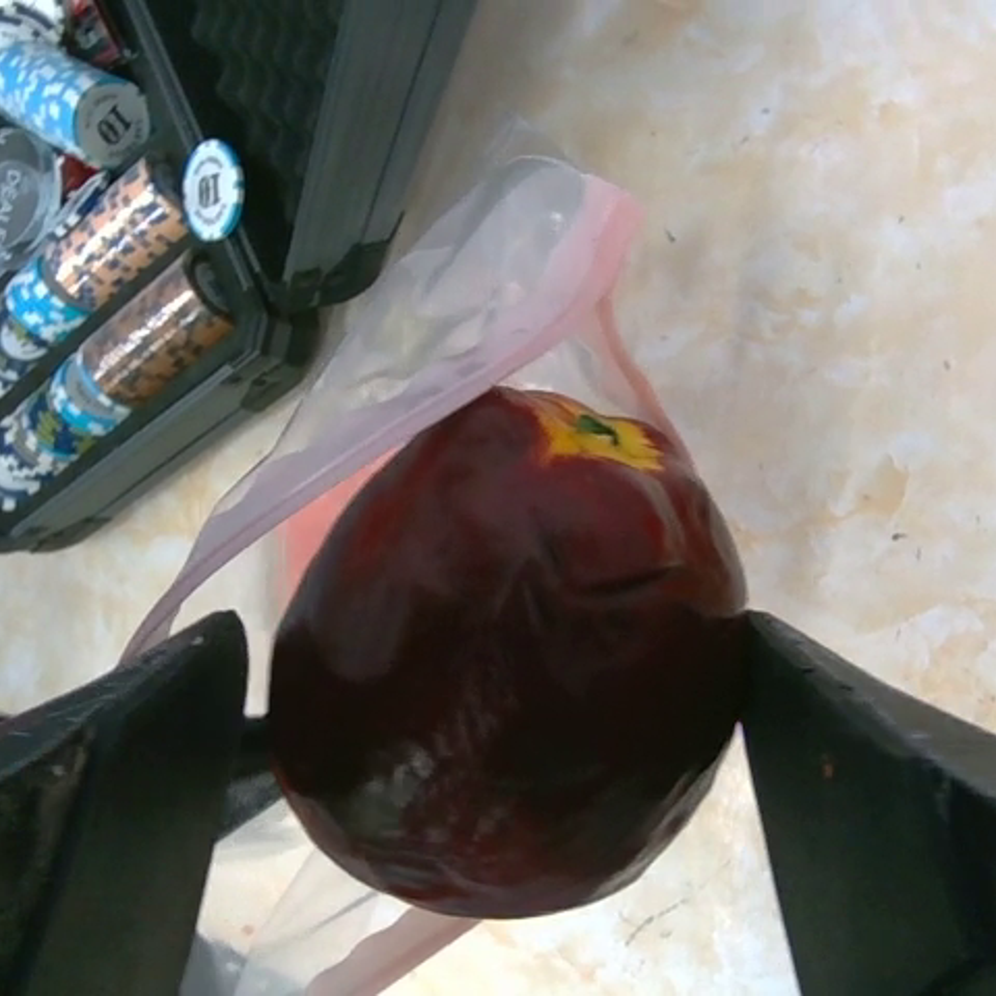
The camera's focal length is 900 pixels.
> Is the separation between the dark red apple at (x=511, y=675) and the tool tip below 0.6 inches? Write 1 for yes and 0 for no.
0
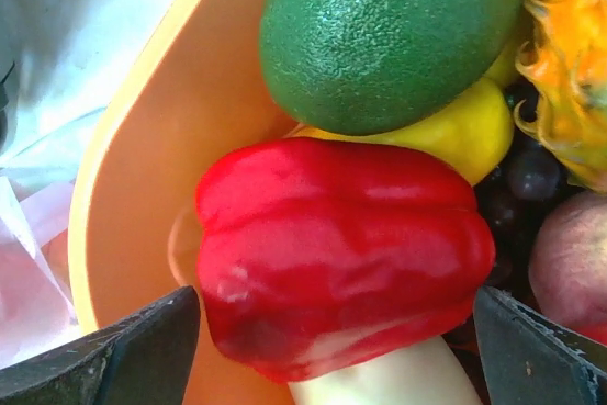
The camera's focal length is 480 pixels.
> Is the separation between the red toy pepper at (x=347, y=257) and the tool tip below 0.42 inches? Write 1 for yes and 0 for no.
0
